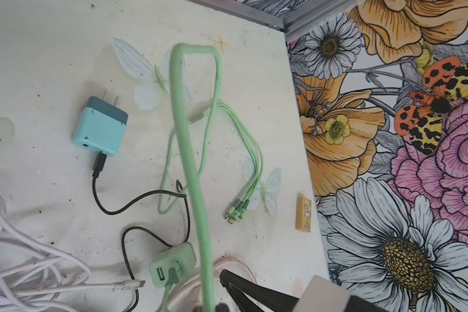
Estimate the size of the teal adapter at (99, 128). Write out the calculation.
True size: about 4.7 cm
Edges: (92, 151), (109, 104)
Size in pixels = sqrt((109 - 92)^2 + (151 - 104)^2) = 50 px
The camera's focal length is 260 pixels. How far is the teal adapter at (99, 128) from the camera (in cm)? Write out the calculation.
Depth = focal length * true size / size in pixels = 260 * 4.7 / 50 = 24.4 cm
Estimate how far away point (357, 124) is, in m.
0.56
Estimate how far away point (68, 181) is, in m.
0.26
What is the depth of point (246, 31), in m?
0.48
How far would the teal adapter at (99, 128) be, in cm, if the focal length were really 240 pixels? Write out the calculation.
Depth = focal length * true size / size in pixels = 240 * 4.7 / 50 = 22.6 cm
